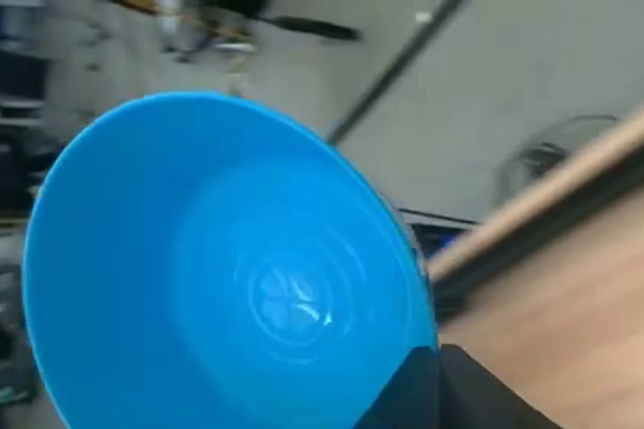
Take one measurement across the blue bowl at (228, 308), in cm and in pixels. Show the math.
True size ≈ 10.8 cm
Opposite edges: (68, 426), (340, 158)
Size in the image = sqrt((340 - 68)^2 + (426 - 158)^2) = 382 px
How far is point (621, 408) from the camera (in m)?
0.293
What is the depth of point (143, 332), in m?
0.159
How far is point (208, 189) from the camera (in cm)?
14.9
